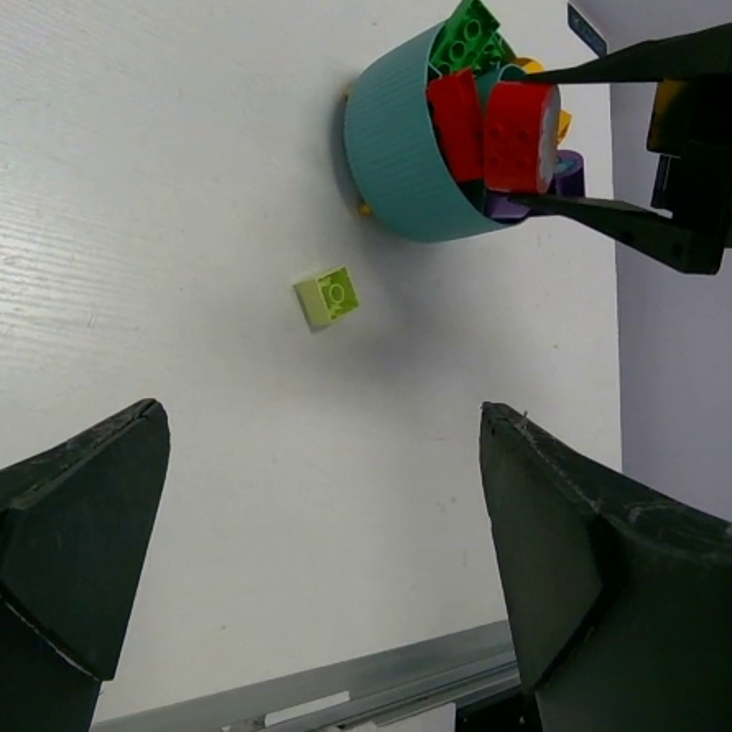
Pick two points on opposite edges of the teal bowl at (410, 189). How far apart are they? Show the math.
Physical span ≈ 13.3 cm
Edges: (381, 58), (445, 240)
Span in pixels = √((445 − 381)² + (240 − 58)²) = 193 px
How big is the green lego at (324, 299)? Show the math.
Physical span ≈ 3.8 cm
Edges: (303, 307), (353, 289)
Span in pixels = √((353 − 303)² + (307 − 289)²) = 53 px
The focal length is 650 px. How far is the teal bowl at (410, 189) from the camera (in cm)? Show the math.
Distance from the camera = focal length × physical span ÷ span in pixels = 650 × 13.3 ÷ 193 = 44.8 cm
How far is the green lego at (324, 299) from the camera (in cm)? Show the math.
Distance from the camera = focal length × physical span ÷ span in pixels = 650 × 3.8 ÷ 53 = 46.6 cm
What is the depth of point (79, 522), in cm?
10.1
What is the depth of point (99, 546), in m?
0.109
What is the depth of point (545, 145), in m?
0.364
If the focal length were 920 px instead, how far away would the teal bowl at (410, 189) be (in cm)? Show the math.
Distance from the camera = focal length × physical span ÷ span in pixels = 920 × 13.3 ÷ 193 = 63.4 cm
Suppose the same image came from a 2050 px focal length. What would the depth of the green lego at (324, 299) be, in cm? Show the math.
Distance from the camera = focal length × physical span ÷ span in pixels = 2050 × 3.8 ÷ 53 = 147.0 cm
